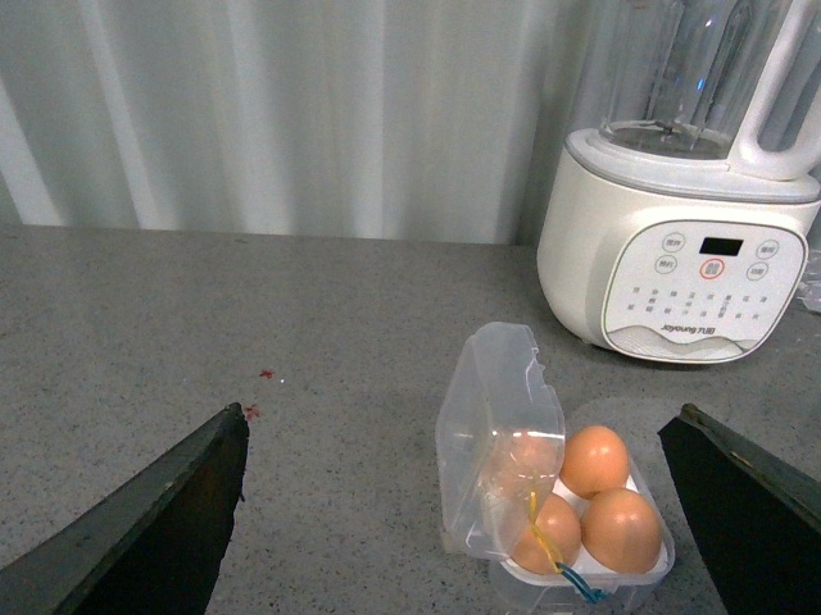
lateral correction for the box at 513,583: Right
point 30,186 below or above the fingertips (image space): Above
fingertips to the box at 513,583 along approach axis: 80 mm
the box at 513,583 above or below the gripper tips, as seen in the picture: Below
